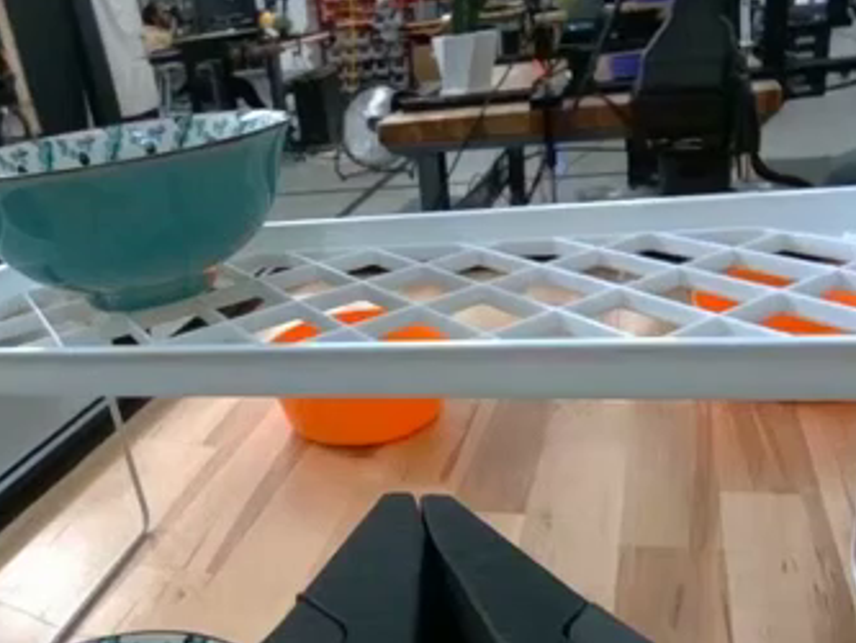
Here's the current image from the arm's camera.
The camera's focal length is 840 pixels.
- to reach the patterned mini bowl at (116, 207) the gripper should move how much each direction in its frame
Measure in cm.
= 8.4 to the left / 2.2 up / 16.4 forward
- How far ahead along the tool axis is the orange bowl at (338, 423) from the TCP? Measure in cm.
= 32.9
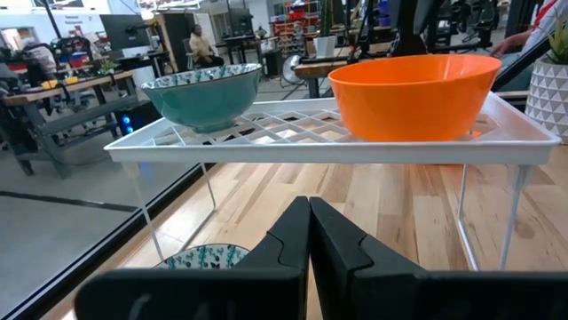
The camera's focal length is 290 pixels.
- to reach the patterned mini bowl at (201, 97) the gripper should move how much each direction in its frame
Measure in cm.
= 8.6 to the left / 2.3 up / 16.4 forward
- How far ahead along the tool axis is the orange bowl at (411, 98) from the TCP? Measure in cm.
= 8.7
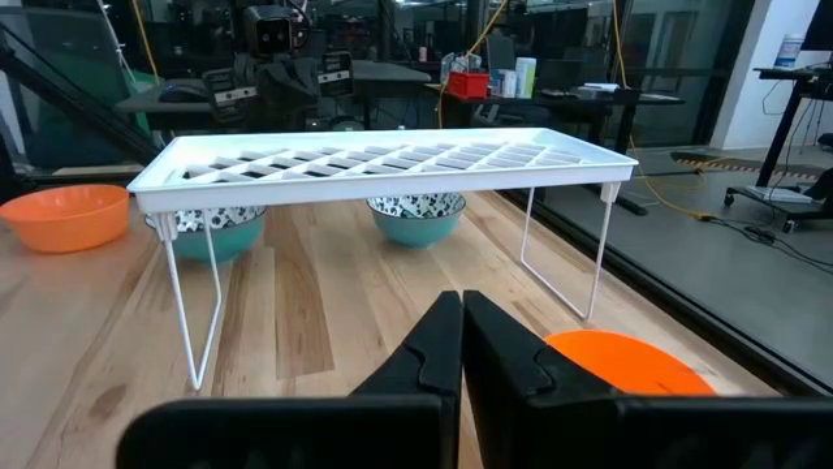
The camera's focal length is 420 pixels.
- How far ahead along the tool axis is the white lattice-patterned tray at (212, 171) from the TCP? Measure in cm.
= 20.3
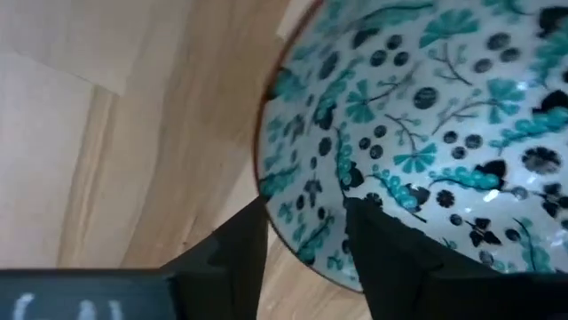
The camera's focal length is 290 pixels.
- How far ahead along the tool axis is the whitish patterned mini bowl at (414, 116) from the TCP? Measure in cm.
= 1.8
